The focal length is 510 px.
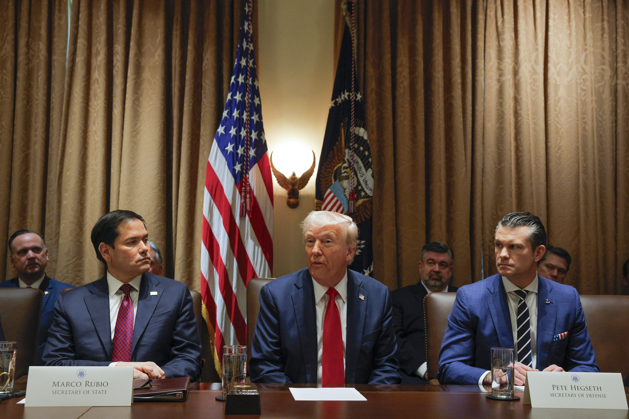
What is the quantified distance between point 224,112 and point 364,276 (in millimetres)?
1894

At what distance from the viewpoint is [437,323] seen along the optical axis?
2803 millimetres

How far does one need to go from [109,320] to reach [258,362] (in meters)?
0.78

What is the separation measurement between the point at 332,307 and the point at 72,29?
10.3ft

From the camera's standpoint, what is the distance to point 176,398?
5.36 feet

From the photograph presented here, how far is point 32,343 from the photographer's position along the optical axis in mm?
2734

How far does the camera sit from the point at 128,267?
104 inches

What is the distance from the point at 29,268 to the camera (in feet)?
11.8

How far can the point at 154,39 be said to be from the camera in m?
4.08

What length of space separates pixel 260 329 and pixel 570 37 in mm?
3630

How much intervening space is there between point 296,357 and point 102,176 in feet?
7.79

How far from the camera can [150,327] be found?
2564 mm

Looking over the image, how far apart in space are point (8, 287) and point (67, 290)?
2.06ft

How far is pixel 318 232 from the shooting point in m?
2.58

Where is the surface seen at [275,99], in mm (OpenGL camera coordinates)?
(-333, 939, -4379)

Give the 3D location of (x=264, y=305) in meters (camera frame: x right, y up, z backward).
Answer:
(-0.25, -0.48, -2.56)

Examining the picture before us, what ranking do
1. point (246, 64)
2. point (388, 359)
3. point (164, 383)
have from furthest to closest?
point (246, 64) > point (388, 359) > point (164, 383)

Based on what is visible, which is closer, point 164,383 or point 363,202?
point 164,383

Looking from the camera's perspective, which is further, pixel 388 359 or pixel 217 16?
pixel 217 16

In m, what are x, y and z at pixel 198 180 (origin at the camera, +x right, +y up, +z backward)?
(-0.91, 0.22, -4.04)

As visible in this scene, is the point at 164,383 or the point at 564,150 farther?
the point at 564,150

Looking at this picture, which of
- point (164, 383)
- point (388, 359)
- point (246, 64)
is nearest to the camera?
point (164, 383)

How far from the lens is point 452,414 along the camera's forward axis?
1502 mm
